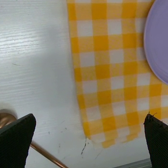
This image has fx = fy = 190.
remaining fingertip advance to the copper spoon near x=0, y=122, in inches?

Roughly 3.0 inches.

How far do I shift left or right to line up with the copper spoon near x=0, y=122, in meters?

About 0.149 meters left.

